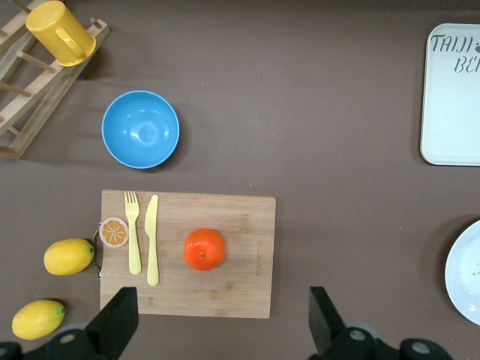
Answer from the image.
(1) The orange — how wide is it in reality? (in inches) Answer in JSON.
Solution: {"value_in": 2.8}
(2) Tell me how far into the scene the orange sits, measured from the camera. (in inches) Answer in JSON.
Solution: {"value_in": 19.6}
